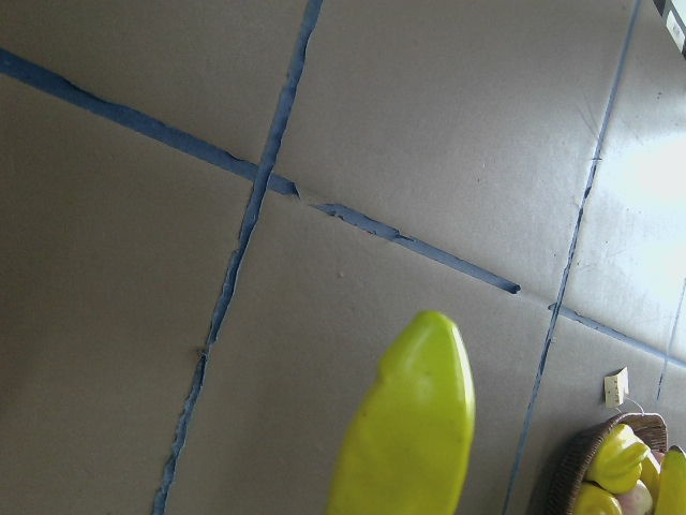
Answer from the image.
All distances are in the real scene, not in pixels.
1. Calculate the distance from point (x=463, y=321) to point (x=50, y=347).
32.4 cm.
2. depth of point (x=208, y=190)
28.2 cm.
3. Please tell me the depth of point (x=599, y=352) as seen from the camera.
63.9 cm.
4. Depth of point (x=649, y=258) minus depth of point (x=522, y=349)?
18.6 cm.
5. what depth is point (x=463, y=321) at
44.8 cm.
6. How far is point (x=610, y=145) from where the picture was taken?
58.6 cm.
